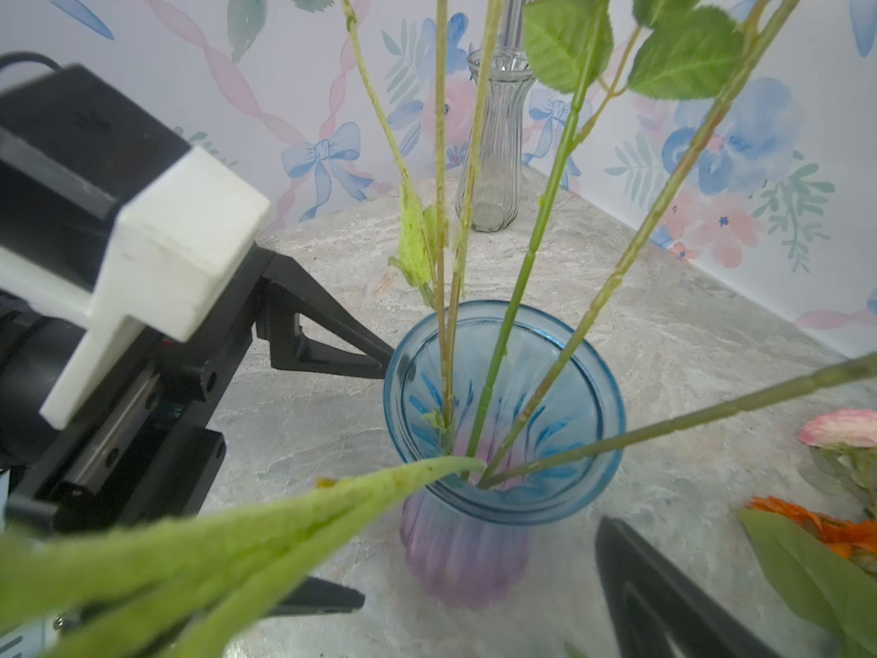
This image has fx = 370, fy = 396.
Operator: To grab the orange gerbera, do I steer left or right?
Robot: Right
Operator: how far forward must the claw go to be level with the orange gerbera
Report lengths in inches.
Robot: Approx. 4.5 in
